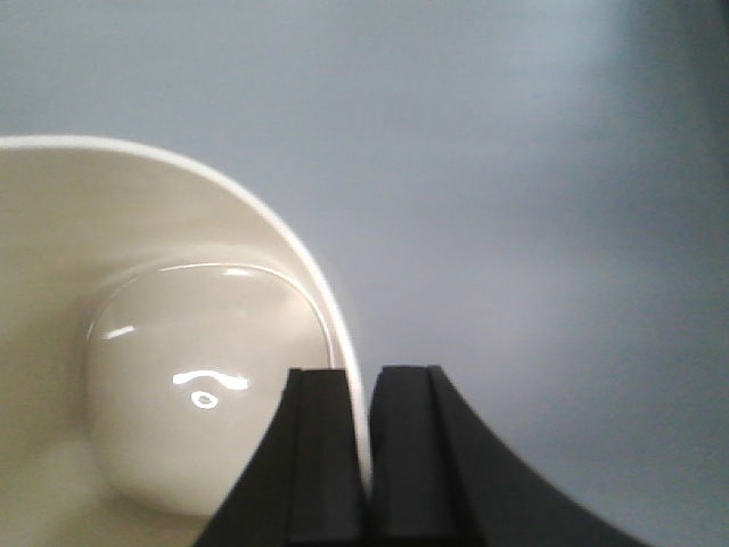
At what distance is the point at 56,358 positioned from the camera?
0.17 metres

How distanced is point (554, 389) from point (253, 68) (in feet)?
3.59

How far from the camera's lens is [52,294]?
16.9 centimetres

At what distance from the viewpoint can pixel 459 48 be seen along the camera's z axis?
1525mm

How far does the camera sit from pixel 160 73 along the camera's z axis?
1520 mm

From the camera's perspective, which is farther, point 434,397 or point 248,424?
point 248,424

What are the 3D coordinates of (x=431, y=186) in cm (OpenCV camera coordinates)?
(15.5, -15.8, 129.6)

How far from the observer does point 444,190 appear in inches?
50.67

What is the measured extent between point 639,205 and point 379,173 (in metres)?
0.58

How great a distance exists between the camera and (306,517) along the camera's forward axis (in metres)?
0.07

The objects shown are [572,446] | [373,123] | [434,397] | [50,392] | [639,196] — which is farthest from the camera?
[373,123]

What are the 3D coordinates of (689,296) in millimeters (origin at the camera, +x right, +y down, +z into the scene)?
(647, 84, 1128)

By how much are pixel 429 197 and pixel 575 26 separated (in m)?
0.70

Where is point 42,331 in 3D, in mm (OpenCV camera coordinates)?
(-96, 23, 170)

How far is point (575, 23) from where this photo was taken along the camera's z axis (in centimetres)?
155.6

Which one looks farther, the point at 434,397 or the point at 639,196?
the point at 639,196

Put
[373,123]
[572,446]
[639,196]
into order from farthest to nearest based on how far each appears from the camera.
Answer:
[373,123] → [639,196] → [572,446]

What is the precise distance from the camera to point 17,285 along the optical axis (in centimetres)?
15.8

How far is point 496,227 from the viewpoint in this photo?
4.041 feet

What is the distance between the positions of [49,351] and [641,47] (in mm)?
1665

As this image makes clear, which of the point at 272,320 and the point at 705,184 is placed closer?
the point at 272,320

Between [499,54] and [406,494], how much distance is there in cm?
157.4

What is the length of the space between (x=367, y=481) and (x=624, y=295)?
1174 mm
